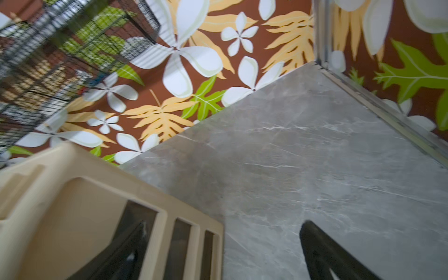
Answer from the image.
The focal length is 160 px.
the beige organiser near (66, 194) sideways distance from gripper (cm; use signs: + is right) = -12
